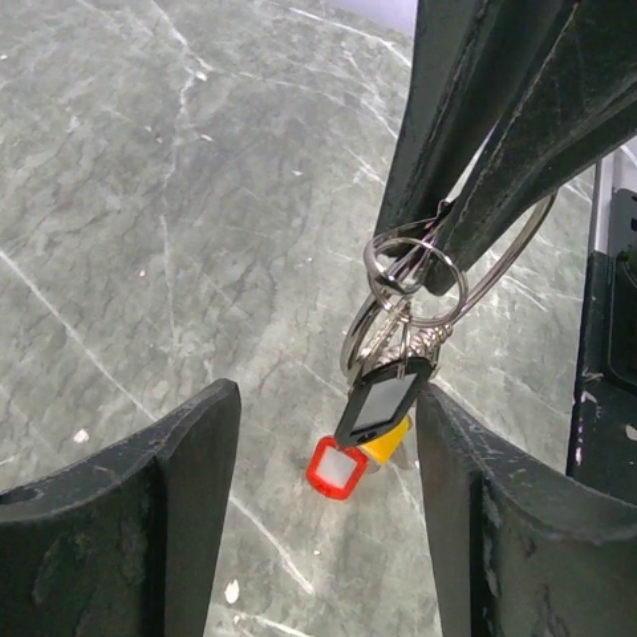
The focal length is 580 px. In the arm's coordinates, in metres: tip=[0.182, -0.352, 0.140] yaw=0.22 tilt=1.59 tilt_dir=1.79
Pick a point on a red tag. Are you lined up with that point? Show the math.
Red tag: pixel (337, 465)
Spot straight below the gripper: (271, 548)
Offset right in the image: about 0.023 m
Offset up in the image: about 0.032 m
Image right, in the arm's axes = (cos(yaw), sin(yaw)) = (cos(0.22), sin(0.22)) = (0.976, 0.218)
Image up, in the arm's axes = (-sin(yaw), cos(yaw)) = (-0.218, 0.976)
Move = offset right * image right + offset up * image up = 0.023 * (0.976, 0.218) + 0.032 * (-0.218, 0.976) = (0.015, 0.036) m
New position = tip + move = (0.182, -0.352) + (0.015, 0.036) = (0.197, -0.316) m
Length of the move = sqrt(0.015^2 + 0.036^2) = 0.039 m
Lined up (within 0.02 m)? 0.039 >= 0.02, so no
